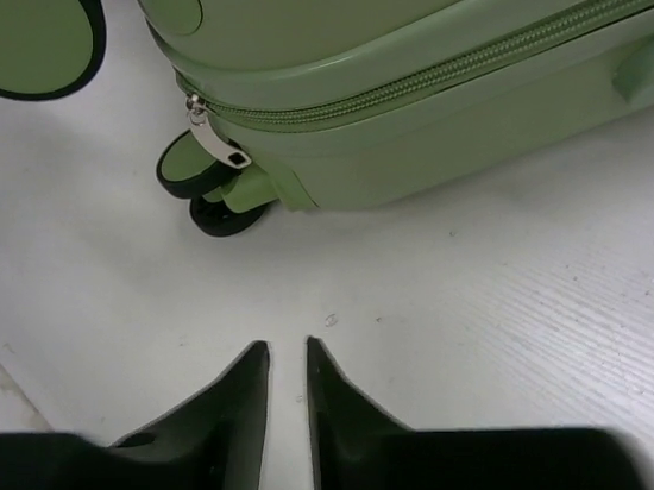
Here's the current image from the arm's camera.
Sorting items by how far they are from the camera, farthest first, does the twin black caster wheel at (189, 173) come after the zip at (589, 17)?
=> no
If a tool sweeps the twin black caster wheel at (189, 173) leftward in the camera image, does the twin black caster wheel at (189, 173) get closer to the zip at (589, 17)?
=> no
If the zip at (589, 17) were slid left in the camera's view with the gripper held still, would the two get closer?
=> yes
